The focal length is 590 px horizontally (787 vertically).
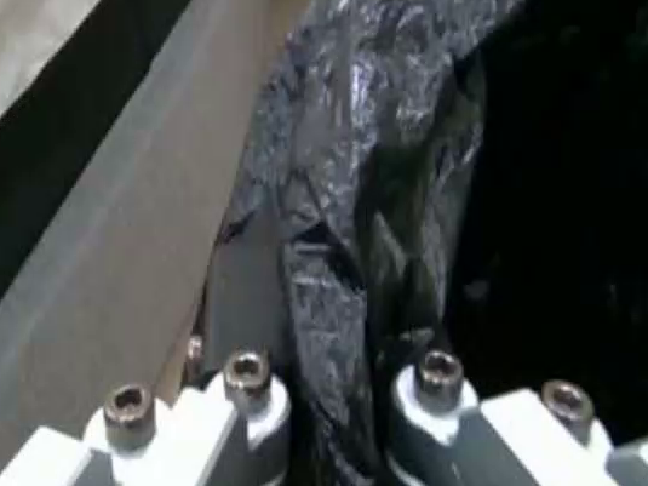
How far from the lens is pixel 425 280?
118 mm

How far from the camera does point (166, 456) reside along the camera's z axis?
8.1 centimetres

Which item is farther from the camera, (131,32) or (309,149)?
(131,32)

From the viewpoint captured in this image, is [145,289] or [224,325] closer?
[224,325]

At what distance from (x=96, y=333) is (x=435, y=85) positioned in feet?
1.43

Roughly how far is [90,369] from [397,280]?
1.421ft

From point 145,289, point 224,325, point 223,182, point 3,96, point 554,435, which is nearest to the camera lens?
point 554,435

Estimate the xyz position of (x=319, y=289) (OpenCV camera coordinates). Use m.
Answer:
(-0.001, 0.006, 0.107)

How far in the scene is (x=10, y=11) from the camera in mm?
368

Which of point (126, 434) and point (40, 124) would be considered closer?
point (126, 434)

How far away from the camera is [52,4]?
40.8 cm

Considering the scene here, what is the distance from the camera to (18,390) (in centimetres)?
41.0

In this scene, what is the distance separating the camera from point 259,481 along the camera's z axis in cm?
9.7

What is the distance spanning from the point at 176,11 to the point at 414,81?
0.60 meters

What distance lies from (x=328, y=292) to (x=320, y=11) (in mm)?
53

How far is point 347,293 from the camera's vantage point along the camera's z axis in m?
0.11

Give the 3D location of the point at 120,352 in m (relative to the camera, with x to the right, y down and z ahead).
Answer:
(-0.186, 0.075, 0.522)

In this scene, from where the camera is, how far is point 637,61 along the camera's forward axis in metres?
0.18

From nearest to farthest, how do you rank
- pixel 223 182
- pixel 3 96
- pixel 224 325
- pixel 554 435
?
pixel 554 435, pixel 224 325, pixel 3 96, pixel 223 182

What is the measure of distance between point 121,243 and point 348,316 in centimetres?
45.5

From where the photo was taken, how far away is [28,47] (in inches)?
15.56

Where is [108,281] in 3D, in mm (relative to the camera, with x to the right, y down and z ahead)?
(-191, 26, 504)
